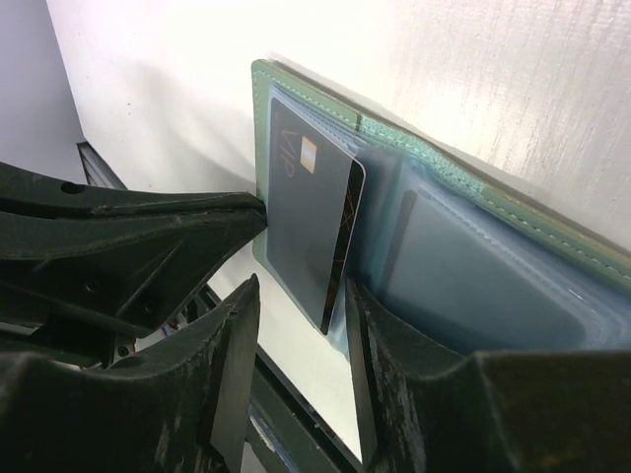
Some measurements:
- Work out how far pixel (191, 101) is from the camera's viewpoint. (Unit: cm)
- approximately 21.7 centimeters
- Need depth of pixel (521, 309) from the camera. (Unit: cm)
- approximately 9.9 centimeters
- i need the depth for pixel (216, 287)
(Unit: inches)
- approximately 11.4 inches
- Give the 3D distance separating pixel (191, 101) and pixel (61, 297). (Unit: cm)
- approximately 12.3 centimeters
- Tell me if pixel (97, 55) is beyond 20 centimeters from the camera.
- yes
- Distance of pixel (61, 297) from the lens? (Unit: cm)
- approximately 15.7 centimeters
